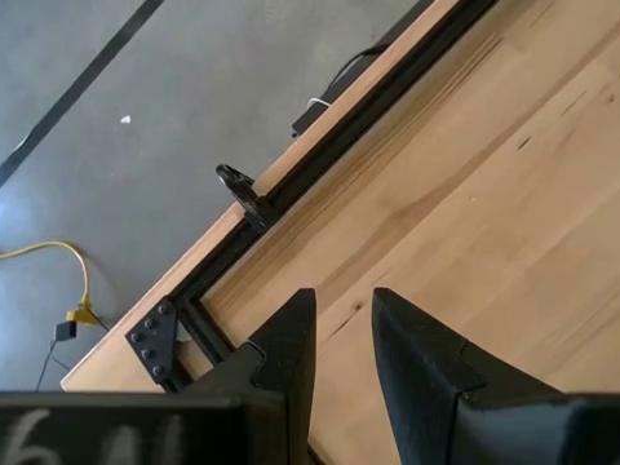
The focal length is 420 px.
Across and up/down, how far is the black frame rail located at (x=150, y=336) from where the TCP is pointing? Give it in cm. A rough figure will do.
Left 17 cm; down 18 cm.
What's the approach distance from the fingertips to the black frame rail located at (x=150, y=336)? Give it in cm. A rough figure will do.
25 cm.
